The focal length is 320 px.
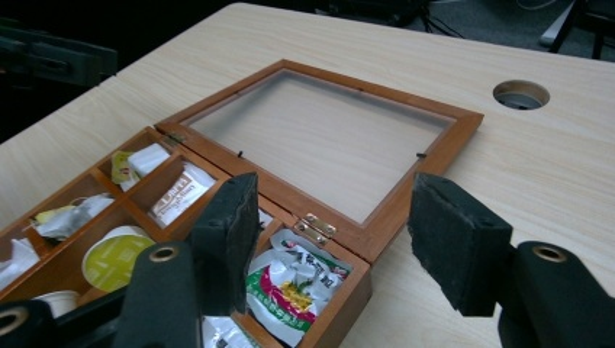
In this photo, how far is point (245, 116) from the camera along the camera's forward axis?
37.9 cm

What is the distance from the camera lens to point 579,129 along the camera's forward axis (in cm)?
27.8

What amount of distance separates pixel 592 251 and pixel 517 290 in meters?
0.211

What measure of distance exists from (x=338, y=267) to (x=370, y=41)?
0.353 m

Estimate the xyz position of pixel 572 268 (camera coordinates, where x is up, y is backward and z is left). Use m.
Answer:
(-0.018, -0.061, -0.051)

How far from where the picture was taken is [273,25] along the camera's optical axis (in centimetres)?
52.9

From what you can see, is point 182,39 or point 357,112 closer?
point 357,112

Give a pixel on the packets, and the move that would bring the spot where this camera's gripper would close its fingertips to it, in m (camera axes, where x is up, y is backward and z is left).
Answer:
(293, 286), offset (-0.060, -0.074, 0.017)

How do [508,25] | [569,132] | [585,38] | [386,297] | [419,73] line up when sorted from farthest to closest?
[508,25] > [585,38] > [419,73] > [569,132] > [386,297]

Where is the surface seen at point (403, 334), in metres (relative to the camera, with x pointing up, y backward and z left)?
(-0.103, -0.201, -0.062)

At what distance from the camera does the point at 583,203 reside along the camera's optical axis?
234mm

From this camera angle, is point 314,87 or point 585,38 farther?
point 585,38

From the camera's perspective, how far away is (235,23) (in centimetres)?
56.3

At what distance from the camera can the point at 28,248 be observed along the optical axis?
244mm

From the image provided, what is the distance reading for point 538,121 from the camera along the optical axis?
11.51 inches

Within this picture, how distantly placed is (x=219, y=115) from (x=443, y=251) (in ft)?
1.156

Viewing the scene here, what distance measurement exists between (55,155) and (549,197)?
1.763ft

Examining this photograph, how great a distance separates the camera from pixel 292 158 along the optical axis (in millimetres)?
319
